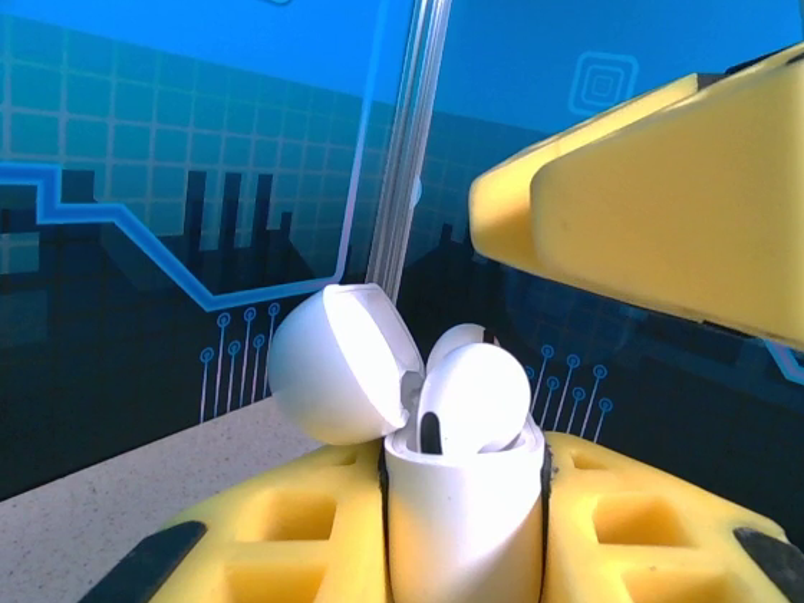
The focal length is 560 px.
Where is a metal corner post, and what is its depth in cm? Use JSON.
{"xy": [417, 142], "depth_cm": 79.7}
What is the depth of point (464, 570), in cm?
6.5
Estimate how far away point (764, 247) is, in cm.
6.6
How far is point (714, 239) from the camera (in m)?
0.069
